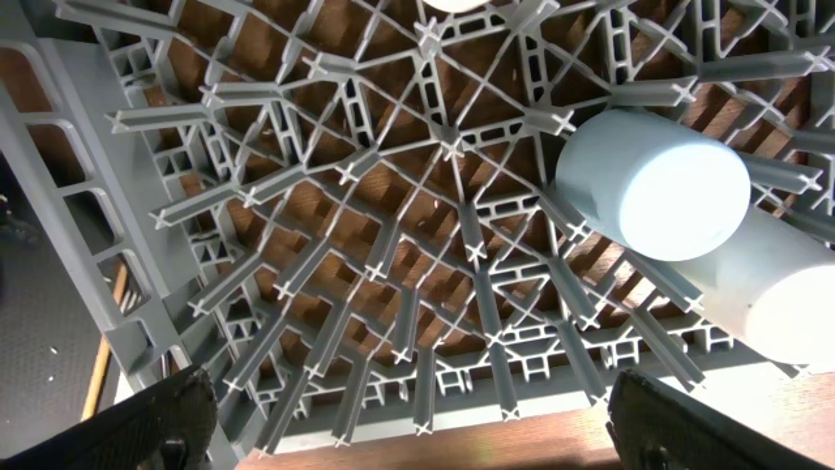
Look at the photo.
Operator: Work out how the tool tip must move in its own frame to touch the light blue cup located at (666, 176). Report lengths in cm.
Robot: 10.8 right, then 1.8 up, then 10.4 forward
